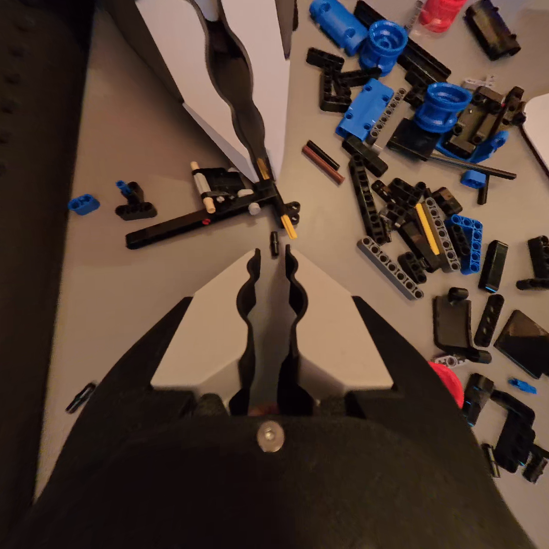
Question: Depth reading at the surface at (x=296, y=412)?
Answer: 142 mm.

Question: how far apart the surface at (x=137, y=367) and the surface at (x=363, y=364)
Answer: 65 mm.

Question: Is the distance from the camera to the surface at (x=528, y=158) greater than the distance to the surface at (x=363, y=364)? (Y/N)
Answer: Y.

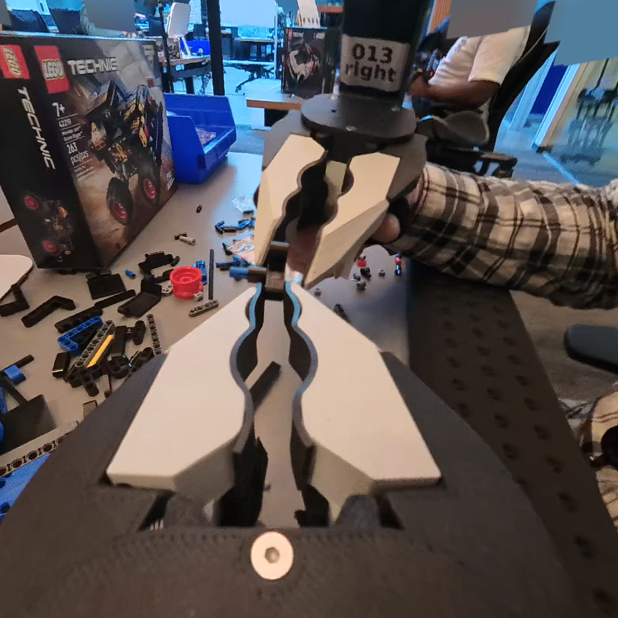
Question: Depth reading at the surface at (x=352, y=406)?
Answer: 79 mm.

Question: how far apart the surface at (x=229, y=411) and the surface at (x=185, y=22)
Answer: 3909 mm.

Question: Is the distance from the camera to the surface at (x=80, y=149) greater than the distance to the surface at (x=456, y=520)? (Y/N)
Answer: Y.

